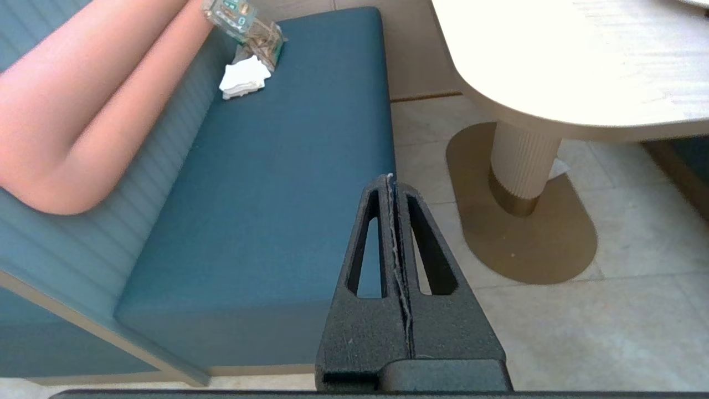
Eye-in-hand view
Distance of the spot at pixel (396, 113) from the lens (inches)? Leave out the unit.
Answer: 59.4
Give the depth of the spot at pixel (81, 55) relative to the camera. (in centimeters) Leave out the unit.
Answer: 58.3
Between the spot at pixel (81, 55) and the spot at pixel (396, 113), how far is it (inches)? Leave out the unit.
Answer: 44.3
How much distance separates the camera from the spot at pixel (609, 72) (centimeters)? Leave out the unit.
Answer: 39.3
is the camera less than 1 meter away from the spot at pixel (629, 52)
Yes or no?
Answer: yes
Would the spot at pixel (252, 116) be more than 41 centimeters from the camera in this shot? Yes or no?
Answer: yes
